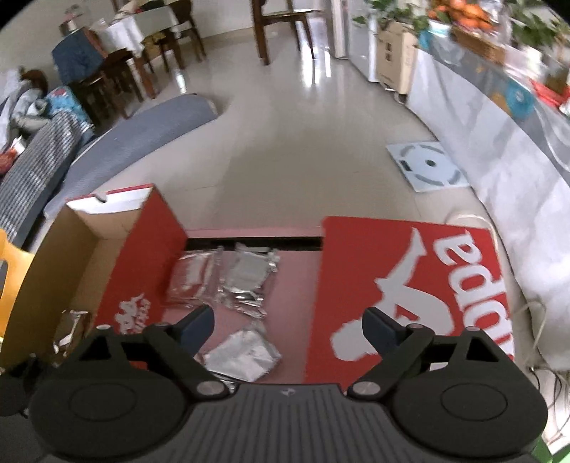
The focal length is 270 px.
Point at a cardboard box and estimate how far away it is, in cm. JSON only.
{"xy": [396, 50], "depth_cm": 86.0}
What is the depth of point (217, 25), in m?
2.610
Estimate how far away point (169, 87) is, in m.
1.743
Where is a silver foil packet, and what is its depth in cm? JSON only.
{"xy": [246, 283], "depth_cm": 30.7}
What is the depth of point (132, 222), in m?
0.374
